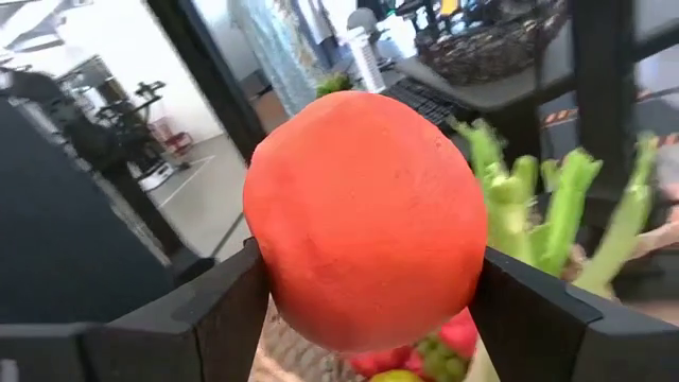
the orange at column 364, row 197 width:
6 centimeters
distance camera to the basket at column 480, row 56:
68 centimeters
depth reading for the orange at column 364, row 197:
7 centimeters
measured distance the basket at column 480, row 56 to the orange at column 364, row 197:
73 centimeters
